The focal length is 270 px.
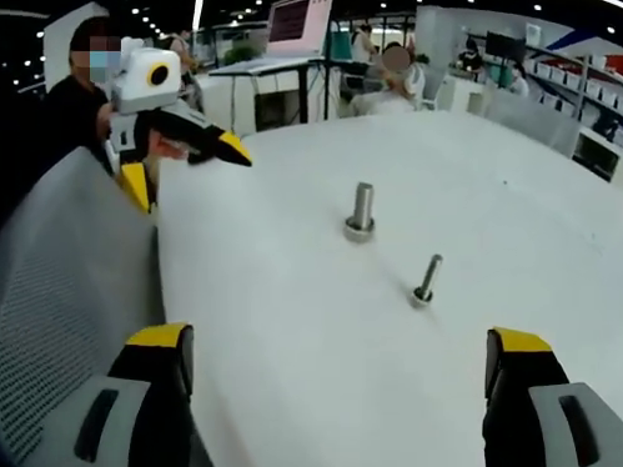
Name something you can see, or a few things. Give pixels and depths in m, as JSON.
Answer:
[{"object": "large bolt", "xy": [360, 214], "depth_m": 0.284}, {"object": "small bolt", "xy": [426, 279], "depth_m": 0.211}]

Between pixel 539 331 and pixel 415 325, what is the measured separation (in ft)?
0.466

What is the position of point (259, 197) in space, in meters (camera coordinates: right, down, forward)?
(-0.077, -0.052, 0.383)

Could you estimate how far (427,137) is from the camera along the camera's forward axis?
23.72 inches

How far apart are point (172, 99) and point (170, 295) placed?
0.701ft

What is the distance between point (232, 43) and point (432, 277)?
16.899 feet

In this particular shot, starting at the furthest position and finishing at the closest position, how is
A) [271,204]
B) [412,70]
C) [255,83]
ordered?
[412,70] → [255,83] → [271,204]

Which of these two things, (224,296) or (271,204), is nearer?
(224,296)

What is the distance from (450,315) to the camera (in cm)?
21.5

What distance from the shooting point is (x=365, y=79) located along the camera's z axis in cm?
262.4

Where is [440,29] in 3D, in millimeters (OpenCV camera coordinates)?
(2283, -3672, 3308)

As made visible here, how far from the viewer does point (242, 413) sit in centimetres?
15.7

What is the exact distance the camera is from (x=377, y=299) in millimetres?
238

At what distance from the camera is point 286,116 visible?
2.299 m

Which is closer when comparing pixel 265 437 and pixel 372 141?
pixel 265 437

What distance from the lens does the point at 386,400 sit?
0.532 ft

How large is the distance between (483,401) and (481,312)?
3.65 inches

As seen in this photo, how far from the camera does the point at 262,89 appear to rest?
1878 millimetres
